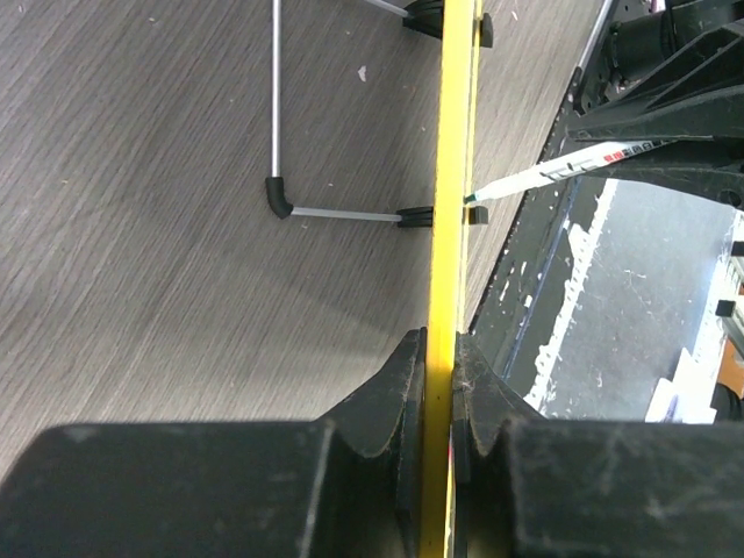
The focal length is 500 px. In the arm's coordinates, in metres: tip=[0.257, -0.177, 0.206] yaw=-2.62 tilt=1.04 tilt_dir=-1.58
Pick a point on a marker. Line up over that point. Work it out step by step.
Marker: at (588, 159)
Spot straight below the gripper: (221, 303)
Gap right in the image ≈ 0.108 m
Gap up in the image ≈ 0.072 m
Image right, in the arm's axes = (cos(yaw), sin(yaw)) = (cos(-2.62), sin(-2.62)) = (-0.867, -0.498)
Image up, in the arm's axes = (-sin(yaw), cos(yaw)) = (0.498, -0.867)
Move = gap right × image right + gap up × image up = 0.108 × (-0.867, -0.498) + 0.072 × (0.498, -0.867) = (-0.058, -0.116) m
New position = tip + move = (0.257, -0.177) + (-0.058, -0.116) = (0.199, -0.293) m
Length of the move = √((-0.058)² + (-0.116)²) = 0.130 m
Lined up before moving (within 0.02 m)? 0.130 ≥ 0.02, so no
